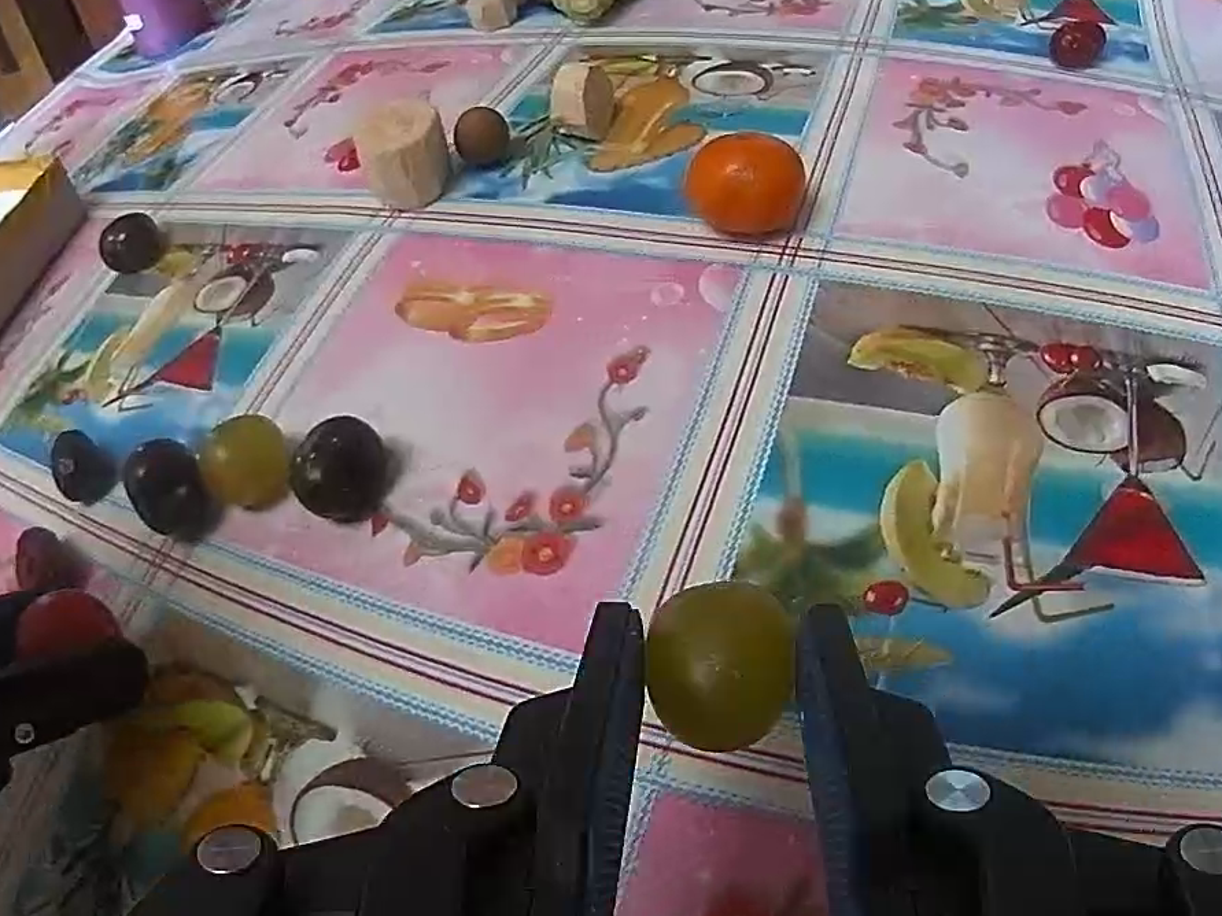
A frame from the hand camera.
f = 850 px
Edge to edge, how wide is the orange at (742, 177)?

3.6 centimeters.

From the camera's point of view, which is nearer: the green round fruit at (719, 642) or the orange at (742, 177)?

The green round fruit.

Measure the orange at (742, 177) to the green round fruit at (719, 642), straight line.

15.6 centimeters.

